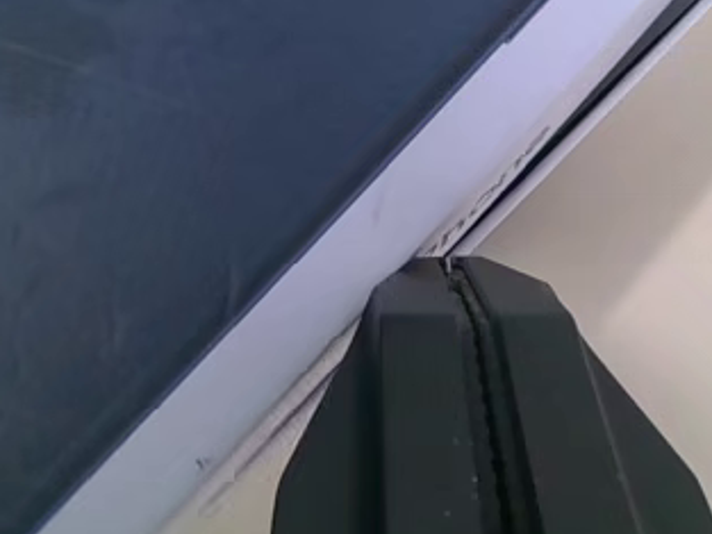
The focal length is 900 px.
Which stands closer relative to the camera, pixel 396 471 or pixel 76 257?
pixel 396 471

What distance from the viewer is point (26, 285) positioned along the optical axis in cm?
8.9

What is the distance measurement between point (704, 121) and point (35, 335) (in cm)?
10.8

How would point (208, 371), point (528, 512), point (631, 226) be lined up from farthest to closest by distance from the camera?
point (631, 226)
point (208, 371)
point (528, 512)

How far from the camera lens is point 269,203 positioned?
9.1 cm

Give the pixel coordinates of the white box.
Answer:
(685, 5)

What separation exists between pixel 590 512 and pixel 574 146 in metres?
0.090

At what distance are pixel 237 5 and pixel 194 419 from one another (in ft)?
0.143

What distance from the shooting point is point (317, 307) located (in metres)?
0.089

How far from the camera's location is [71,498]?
0.085 metres

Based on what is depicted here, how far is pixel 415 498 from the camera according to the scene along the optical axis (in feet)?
0.201

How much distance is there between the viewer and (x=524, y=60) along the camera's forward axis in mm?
94

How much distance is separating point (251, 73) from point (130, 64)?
13 millimetres

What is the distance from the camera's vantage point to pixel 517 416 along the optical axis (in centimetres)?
6.7

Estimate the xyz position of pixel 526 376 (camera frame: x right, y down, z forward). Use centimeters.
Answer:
(1.3, 0.8, 7.0)

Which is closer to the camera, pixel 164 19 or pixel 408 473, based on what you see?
pixel 408 473

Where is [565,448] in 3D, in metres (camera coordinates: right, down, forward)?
(0.015, 0.013, 0.065)

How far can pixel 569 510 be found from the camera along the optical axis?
0.200 ft
